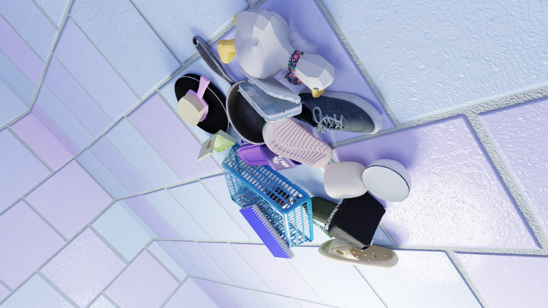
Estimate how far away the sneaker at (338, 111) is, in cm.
92.2
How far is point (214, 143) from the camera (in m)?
1.28
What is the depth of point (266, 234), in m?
1.30
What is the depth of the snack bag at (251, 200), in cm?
151.5
